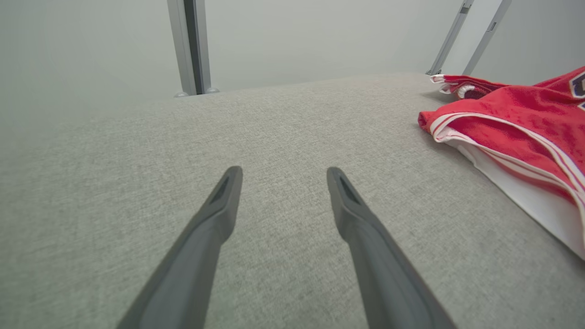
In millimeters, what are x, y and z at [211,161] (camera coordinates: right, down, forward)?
(-63, 4, 173)

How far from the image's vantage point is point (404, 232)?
138mm

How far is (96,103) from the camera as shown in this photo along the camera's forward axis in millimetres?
456

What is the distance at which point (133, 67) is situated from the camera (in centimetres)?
45.7

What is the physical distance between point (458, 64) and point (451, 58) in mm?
43

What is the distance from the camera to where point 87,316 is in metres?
0.090

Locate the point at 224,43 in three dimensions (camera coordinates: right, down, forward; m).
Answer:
(-0.162, -0.272, 0.531)

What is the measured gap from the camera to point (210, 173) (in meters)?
0.163

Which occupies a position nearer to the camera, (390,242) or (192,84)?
(390,242)

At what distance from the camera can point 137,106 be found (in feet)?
0.814

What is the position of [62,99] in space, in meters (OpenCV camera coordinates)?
(-0.452, -0.113, 0.421)

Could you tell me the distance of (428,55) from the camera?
0.969 metres

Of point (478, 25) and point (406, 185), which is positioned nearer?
point (406, 185)

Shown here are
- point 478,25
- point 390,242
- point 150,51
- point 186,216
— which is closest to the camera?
point 390,242

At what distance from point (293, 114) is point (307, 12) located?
0.480 meters

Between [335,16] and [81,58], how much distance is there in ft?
2.000

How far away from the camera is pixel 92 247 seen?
0.114 m

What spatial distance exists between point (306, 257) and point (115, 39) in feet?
1.756

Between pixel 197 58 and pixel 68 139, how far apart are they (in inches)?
15.94

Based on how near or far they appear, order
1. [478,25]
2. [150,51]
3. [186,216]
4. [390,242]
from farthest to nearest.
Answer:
[478,25] → [150,51] → [186,216] → [390,242]

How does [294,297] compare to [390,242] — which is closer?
[390,242]

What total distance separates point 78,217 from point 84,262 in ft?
0.112

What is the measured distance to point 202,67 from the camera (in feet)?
1.774
